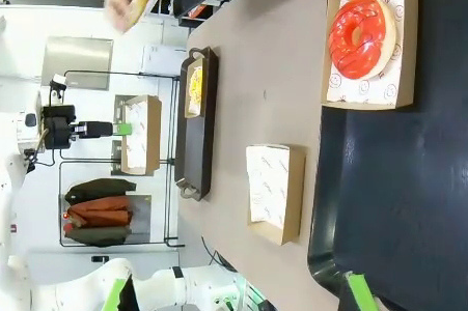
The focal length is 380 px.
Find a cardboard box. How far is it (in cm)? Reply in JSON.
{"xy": [283, 233], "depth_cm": 54.7}
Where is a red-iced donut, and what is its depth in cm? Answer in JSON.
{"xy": [364, 34], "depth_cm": 35.5}
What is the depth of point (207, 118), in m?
0.889
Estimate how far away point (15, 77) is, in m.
3.994
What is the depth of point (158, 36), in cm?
453.8
